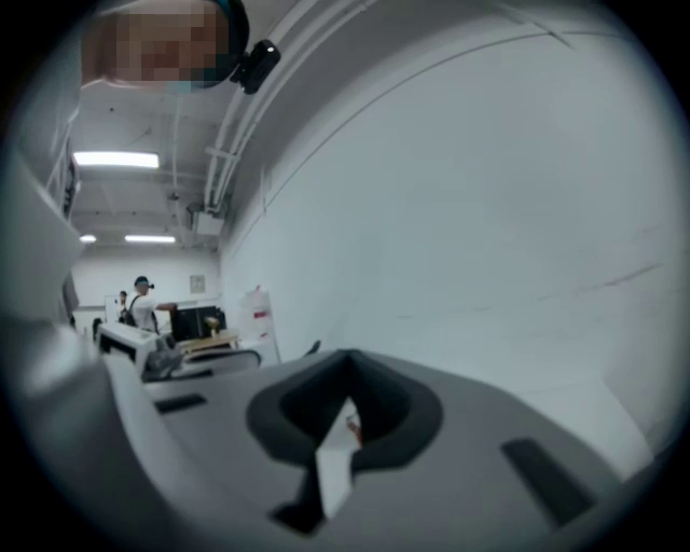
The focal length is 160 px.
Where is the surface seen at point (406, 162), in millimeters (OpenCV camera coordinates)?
(235, -434, 548)

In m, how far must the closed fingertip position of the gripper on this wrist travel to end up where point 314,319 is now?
0.89

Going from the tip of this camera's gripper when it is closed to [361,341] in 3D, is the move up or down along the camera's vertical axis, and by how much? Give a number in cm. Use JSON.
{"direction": "down", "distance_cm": 26.6}

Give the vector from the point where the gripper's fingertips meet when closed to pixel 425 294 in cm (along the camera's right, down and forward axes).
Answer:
(27.7, 2.7, 42.3)

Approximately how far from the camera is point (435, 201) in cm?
49.5

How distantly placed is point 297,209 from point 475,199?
39.92 inches

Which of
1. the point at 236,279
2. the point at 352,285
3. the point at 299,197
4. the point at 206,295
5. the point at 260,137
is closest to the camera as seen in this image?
the point at 352,285

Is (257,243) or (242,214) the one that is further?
(242,214)

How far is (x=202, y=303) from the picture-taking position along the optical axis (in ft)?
11.75

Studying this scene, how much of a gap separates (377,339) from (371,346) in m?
0.06

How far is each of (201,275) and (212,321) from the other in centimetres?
288.4

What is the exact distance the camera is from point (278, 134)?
1.37 metres

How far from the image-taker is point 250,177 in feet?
6.22

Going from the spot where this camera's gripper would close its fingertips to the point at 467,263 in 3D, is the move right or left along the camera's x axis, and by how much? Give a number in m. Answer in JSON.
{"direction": "right", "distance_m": 0.380}

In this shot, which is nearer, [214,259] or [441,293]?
[441,293]

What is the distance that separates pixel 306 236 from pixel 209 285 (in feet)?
15.39

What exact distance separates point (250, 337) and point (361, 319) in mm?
1101

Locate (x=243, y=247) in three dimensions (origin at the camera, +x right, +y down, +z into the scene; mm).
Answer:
(-1470, -346, 2041)

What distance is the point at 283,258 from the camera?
119.1 cm

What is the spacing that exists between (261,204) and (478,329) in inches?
77.52

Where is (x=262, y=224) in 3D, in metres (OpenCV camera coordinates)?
(-0.859, -0.478, 1.495)

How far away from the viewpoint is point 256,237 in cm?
163.7

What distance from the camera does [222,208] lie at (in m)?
2.38

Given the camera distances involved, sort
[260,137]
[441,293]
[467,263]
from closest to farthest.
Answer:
[467,263]
[441,293]
[260,137]

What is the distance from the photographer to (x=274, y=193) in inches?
52.22

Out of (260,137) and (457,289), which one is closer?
(457,289)

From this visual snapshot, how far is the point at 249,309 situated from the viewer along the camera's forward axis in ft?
4.12
